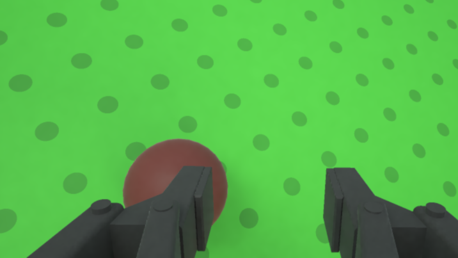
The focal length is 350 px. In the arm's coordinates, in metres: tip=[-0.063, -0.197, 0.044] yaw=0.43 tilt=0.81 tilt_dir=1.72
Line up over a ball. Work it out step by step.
Ball: at (166, 166)
Where the gripper would land if it went straight down: (230, 221)
Offset right in the picture ≈ -0.034 m
Offset up in the picture ≈ 0.012 m
Picture right, in the arm's axes = (cos(yaw), sin(yaw)) = (cos(0.43), sin(0.43)) = (0.909, 0.417)
Picture up, in the arm's axes = (-sin(yaw), cos(yaw)) = (-0.417, 0.909)
Move = offset right × picture right + offset up × picture up = -0.034 × (0.909, 0.417) + 0.012 × (-0.417, 0.909) = (-0.036, -0.003) m
New position = tip + move = (-0.063, -0.197) + (-0.036, -0.003) = (-0.099, -0.200) m
Distance to move = √((-0.036)² + (-0.003)²) = 0.036 m
Already lined up (within 0.02 m)? 0.036 ≥ 0.02, so no
